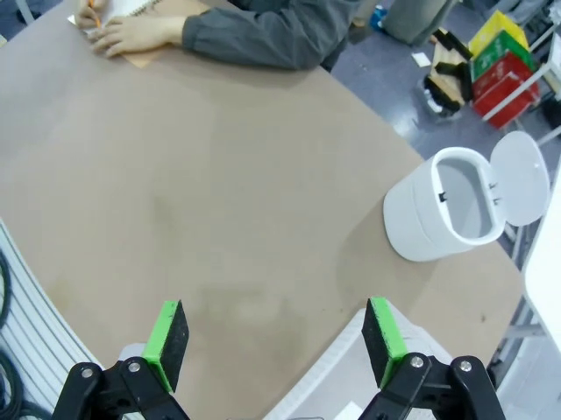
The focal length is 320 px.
[request] How far does the camera sit from the point at (x=21, y=317)? Measure in inches.
[reply] 18.0 inches
[request] Tell me the distance between the point at (x=21, y=317) and the point at (x=310, y=65). Measure in inches.
[reply] 28.7 inches
[request] Need depth of the point at (x=212, y=292) from the camera. Measure in inches.
[reply] 16.1 inches
